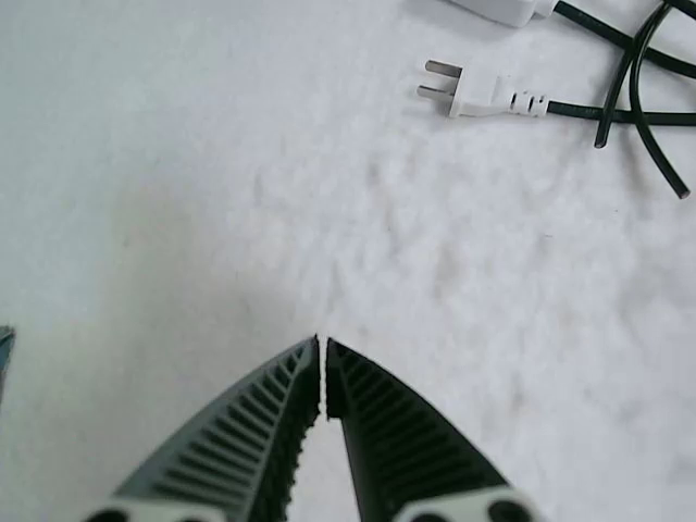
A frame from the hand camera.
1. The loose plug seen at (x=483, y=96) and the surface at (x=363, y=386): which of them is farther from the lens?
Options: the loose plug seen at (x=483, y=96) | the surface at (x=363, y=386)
the loose plug seen at (x=483, y=96)
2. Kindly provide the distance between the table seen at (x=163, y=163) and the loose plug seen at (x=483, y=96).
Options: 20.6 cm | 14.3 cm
14.3 cm
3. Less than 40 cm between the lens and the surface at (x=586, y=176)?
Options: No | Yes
Yes
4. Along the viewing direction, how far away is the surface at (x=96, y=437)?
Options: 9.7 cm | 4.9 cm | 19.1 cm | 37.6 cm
19.1 cm
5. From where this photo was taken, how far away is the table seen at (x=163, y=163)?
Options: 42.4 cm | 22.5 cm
22.5 cm
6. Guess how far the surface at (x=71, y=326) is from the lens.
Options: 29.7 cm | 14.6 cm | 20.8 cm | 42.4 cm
20.8 cm
